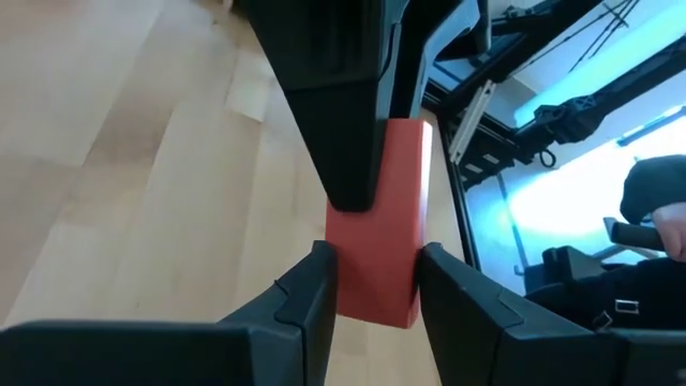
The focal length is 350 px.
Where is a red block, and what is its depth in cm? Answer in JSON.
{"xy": [375, 236], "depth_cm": 10.0}
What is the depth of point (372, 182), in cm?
9.6
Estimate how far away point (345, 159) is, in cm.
9.7
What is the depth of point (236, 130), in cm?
38.6
